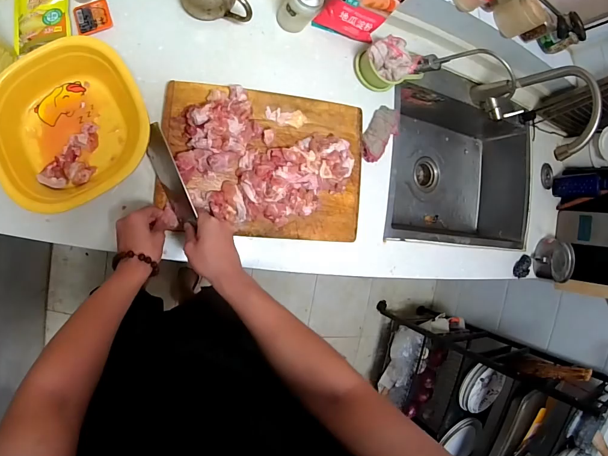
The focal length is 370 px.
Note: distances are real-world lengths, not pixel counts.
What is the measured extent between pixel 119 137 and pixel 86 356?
400 millimetres

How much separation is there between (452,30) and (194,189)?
28.22 inches

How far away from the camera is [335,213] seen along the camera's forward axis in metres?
0.72

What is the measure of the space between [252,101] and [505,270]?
0.84 meters

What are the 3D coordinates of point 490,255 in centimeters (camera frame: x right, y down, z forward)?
(52.8, 8.4, 93.7)

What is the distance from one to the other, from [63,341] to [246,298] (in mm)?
242

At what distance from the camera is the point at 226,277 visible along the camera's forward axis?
50.3cm

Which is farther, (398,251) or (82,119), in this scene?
(398,251)

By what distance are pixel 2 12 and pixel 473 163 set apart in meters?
1.39

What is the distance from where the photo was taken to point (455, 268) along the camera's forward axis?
898 mm

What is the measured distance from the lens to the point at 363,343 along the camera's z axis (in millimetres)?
1748

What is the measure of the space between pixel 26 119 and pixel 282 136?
0.49 meters

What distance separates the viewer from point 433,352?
143.6cm

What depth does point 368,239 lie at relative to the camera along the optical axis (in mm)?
806

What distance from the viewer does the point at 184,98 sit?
0.60 m

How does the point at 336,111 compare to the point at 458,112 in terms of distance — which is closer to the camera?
the point at 336,111

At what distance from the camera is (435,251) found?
862 millimetres

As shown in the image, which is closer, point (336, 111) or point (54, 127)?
point (54, 127)

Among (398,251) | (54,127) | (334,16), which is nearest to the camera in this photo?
(54,127)

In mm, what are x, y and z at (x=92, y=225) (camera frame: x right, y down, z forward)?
(-374, 2, 581)

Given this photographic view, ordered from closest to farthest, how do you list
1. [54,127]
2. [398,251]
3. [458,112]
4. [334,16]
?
1. [54,127]
2. [334,16]
3. [398,251]
4. [458,112]

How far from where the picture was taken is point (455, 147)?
1141 millimetres

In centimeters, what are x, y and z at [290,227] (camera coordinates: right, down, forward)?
(-2.5, -0.1, 69.5)
